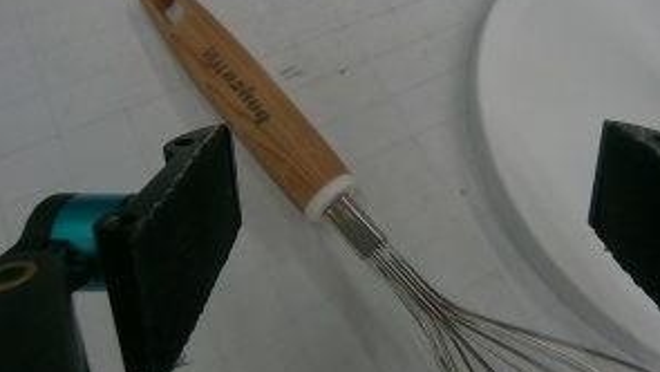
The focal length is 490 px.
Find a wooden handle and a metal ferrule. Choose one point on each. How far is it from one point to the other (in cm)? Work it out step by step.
Wooden handle: pixel (289, 149), depth ≈ 15.7 cm
Metal ferrule: pixel (350, 218), depth ≈ 15.5 cm
Offset across the image ≈ 2.9 cm
Depth offset = 15.7 - 15.5 = 0.2 cm
Total distance = sqrt(offset across the image^2 + depth offset^2) = sqrt(2.9^2 + 0.2^2) = 2.9 cm
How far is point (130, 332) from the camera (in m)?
0.066
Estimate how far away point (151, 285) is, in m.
0.067
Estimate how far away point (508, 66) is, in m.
0.192
